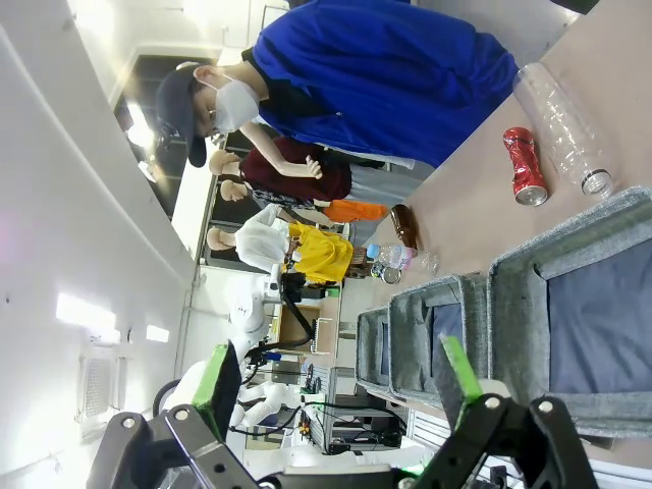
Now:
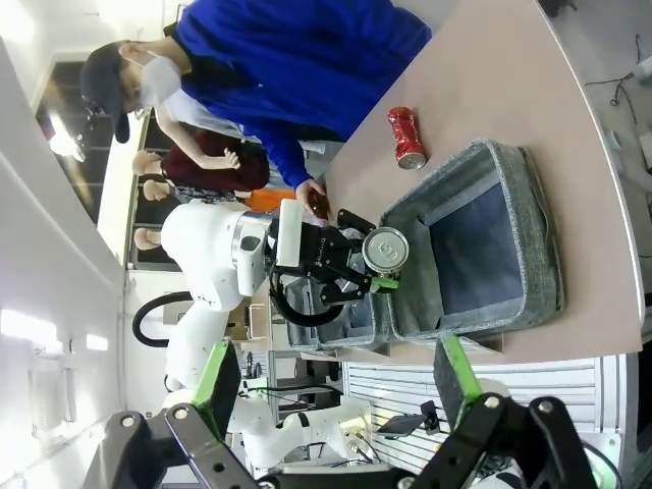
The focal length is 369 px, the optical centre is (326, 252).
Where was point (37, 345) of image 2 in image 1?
[92, 333]
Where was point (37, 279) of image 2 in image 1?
[101, 267]
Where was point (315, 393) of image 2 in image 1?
[372, 417]
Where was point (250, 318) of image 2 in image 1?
[316, 331]
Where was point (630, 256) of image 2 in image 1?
out of view
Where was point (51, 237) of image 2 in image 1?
[120, 227]
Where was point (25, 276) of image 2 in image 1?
[89, 263]
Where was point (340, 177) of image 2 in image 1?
[435, 201]
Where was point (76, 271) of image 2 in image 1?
[144, 262]
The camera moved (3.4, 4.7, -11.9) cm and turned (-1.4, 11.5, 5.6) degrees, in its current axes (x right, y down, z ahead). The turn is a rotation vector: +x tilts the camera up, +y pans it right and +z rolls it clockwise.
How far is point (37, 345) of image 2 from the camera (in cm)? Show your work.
Match in image 1: (92, 333)
Lens distortion: too large to triangulate
Depth by eye ≈ 215.9 cm
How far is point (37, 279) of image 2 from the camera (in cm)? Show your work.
Match in image 1: (101, 267)
Lens distortion: too large to triangulate
Depth by eye ≈ 228.1 cm
